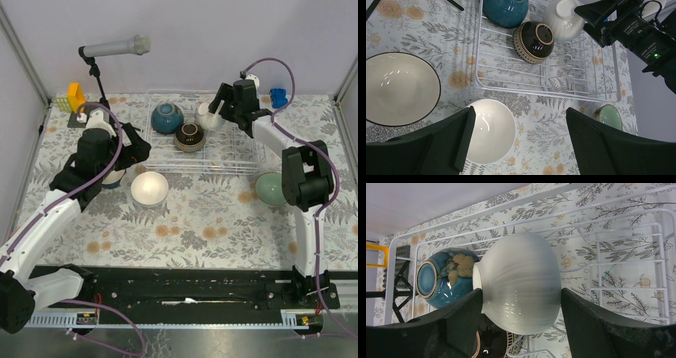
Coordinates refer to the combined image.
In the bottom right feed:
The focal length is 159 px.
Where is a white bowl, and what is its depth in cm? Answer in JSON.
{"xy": [523, 285], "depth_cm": 13.2}
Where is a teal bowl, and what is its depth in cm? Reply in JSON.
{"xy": [444, 275], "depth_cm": 24.0}
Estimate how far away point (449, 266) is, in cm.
24.6
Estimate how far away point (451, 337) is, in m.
0.08
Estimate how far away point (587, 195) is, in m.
0.23
